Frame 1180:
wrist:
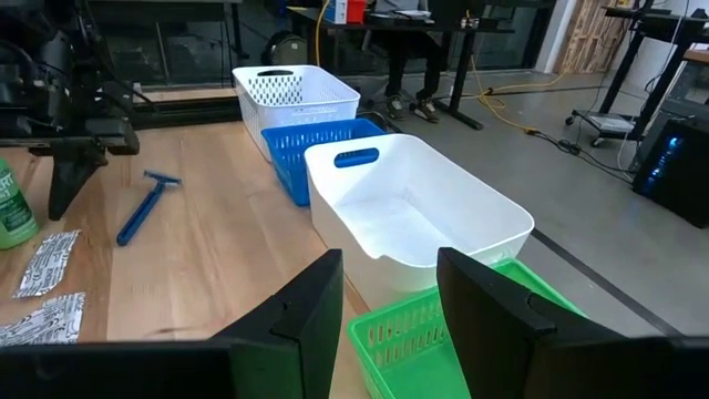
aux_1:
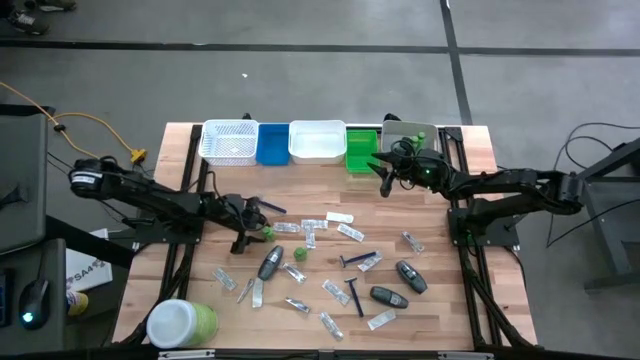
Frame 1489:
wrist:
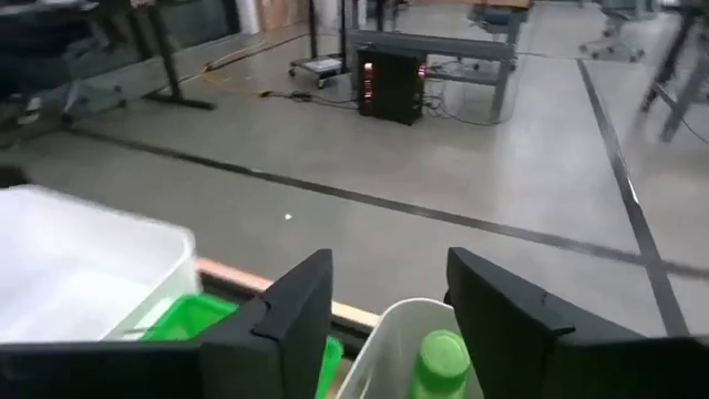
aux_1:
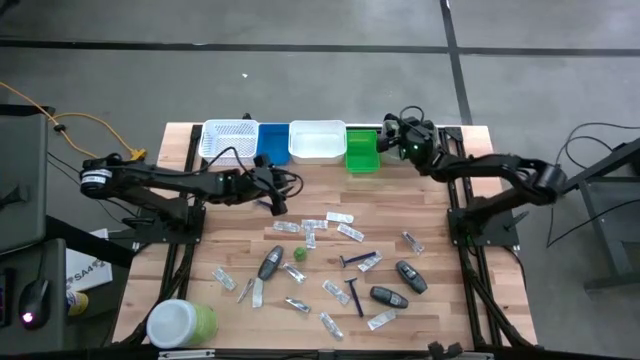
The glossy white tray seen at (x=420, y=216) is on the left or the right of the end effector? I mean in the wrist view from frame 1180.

Right

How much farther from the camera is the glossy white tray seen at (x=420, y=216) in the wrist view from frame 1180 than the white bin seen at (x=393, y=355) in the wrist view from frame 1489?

0.215 meters

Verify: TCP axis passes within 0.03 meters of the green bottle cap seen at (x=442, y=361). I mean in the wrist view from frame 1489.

No

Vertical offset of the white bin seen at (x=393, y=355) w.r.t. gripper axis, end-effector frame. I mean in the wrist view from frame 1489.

Down 0.097 meters

